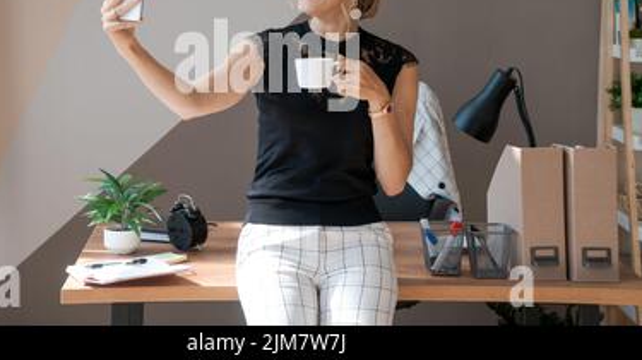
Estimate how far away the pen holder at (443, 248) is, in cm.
204.7
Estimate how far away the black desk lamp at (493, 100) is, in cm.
223.8
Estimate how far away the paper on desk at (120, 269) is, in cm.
201.6
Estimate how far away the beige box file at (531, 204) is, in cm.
205.5
